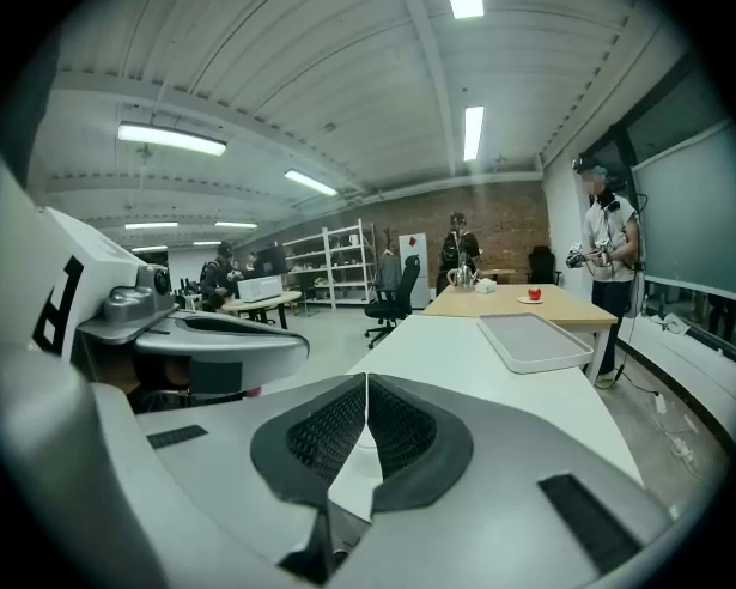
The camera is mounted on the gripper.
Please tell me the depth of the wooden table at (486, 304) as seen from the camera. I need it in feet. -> 3.1 feet
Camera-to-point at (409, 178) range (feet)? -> 11.7 feet
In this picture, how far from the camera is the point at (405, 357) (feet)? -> 1.7 feet
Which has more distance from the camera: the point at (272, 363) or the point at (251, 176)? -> The point at (251, 176)
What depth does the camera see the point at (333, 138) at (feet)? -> 6.6 feet
